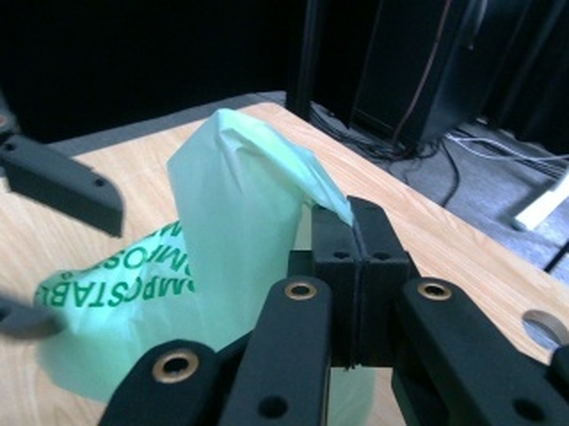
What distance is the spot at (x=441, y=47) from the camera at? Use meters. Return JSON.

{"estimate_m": 1.35}

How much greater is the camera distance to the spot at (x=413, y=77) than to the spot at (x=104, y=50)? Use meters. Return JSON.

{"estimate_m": 0.25}

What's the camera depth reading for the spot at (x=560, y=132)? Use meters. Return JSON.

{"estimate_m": 1.76}

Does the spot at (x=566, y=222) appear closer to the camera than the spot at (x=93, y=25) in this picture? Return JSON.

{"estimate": false}

